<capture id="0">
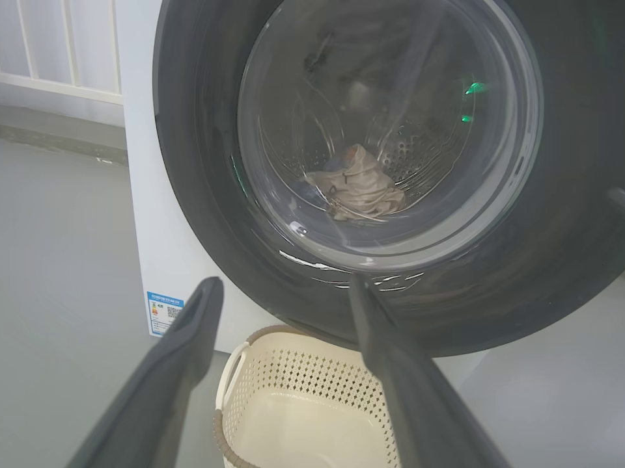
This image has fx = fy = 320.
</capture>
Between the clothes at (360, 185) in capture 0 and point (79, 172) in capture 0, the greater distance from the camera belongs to point (79, 172) in capture 0.
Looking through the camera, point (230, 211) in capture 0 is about 41.4 centimetres away.
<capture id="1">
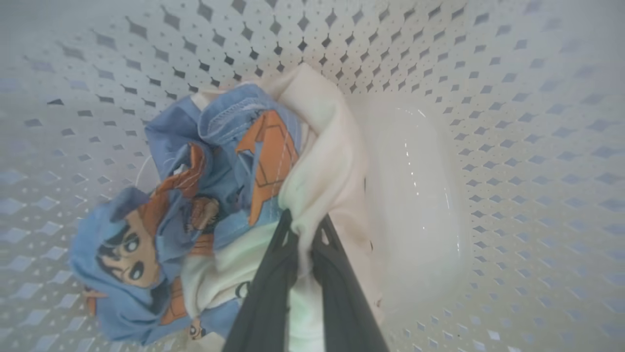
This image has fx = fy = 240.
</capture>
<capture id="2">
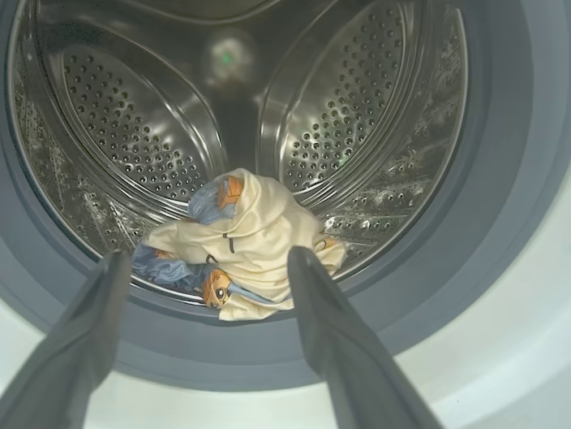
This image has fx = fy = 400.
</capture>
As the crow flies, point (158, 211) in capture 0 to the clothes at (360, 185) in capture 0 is 30.3 centimetres.
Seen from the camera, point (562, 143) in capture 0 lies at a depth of 33.0 centimetres.
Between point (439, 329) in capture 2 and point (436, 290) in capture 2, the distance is 3.5 centimetres.
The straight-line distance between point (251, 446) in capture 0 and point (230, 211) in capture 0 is 37.6 centimetres.
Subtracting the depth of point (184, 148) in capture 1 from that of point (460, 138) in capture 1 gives 4.5 centimetres.
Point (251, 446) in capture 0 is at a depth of 47.9 centimetres.
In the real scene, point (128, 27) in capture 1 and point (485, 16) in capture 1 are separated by 16.1 centimetres, point to point.
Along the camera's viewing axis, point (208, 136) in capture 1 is 13.9 centimetres out.
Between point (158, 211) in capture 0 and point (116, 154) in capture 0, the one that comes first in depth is point (158, 211) in capture 0.
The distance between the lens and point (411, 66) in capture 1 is 15.8 centimetres.
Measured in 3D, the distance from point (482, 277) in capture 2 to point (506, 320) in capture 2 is 4.8 centimetres.
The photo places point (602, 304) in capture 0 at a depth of 109.1 centimetres.
